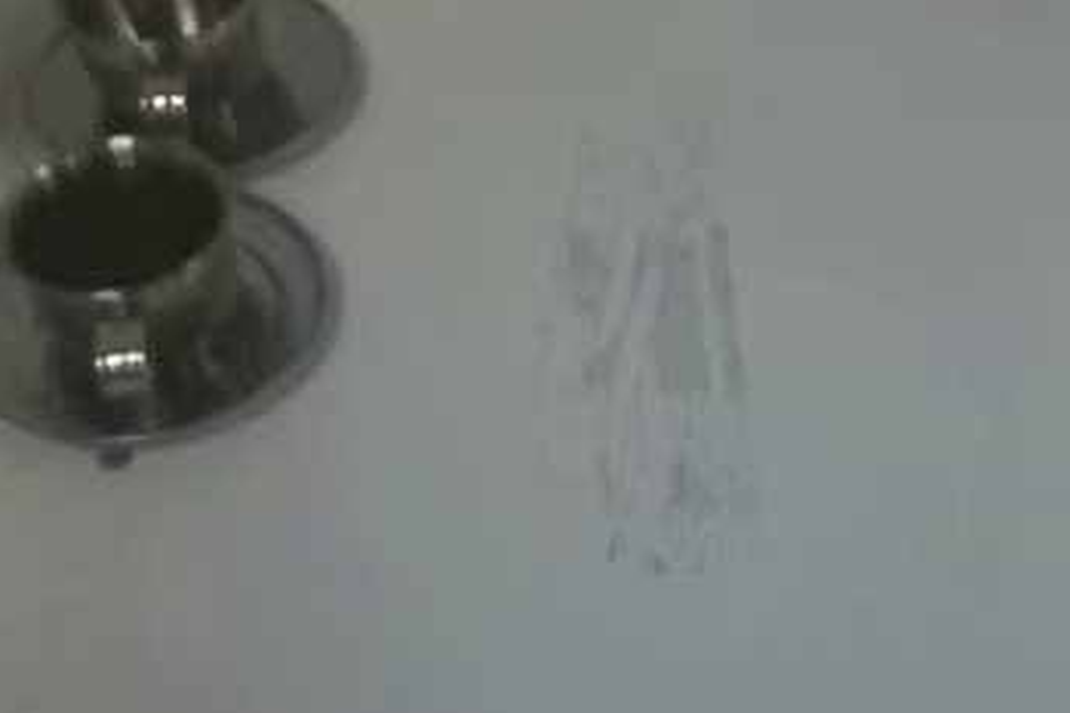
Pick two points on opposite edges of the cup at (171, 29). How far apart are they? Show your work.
True size ~ 5.1 cm
Edges: (69, 29), (259, 29)
Size in the image = 259 - 69 = 190 px
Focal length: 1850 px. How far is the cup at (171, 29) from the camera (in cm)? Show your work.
Depth = focal length * true size / size in the image = 1850 * 5.1 / 190 = 49.7 cm
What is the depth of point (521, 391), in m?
0.481
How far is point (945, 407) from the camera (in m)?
0.479
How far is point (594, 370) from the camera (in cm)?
48.6
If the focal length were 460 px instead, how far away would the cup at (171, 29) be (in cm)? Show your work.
Depth = focal length * true size / size in the image = 460 * 5.1 / 190 = 12.3 cm
